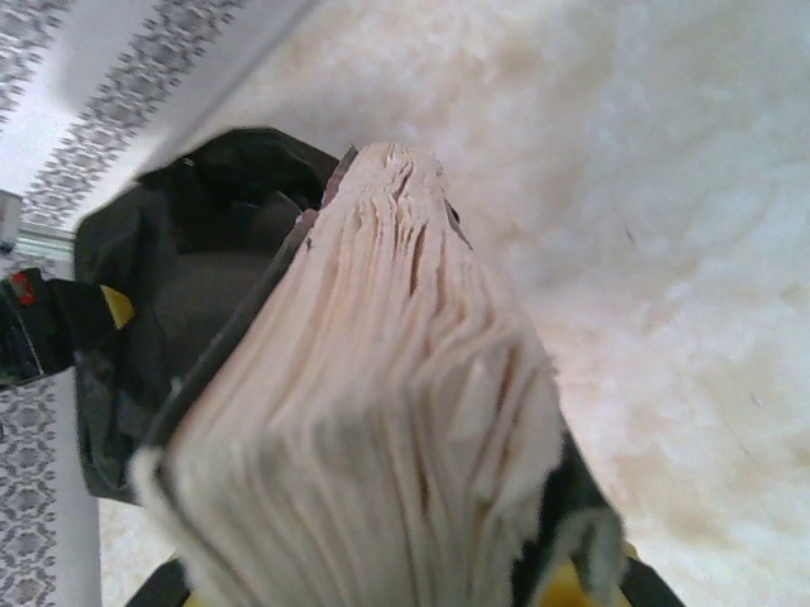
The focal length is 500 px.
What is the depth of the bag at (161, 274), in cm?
43.7
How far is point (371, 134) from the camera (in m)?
0.46
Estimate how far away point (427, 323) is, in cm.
7.1
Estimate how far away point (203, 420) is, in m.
0.06
